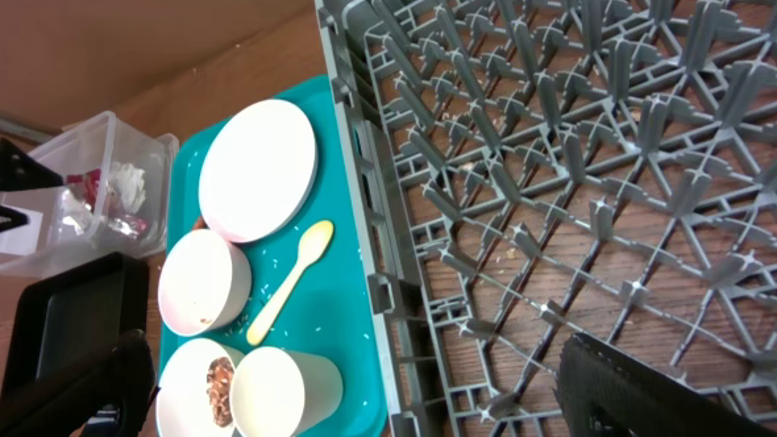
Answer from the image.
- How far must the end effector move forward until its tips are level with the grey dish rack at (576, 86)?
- ~30.3 cm.
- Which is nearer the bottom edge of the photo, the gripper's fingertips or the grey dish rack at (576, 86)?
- The gripper's fingertips.
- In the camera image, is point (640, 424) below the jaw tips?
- Yes.
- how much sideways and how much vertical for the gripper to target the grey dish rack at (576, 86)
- Right: 18.9 cm and up: 0.7 cm.
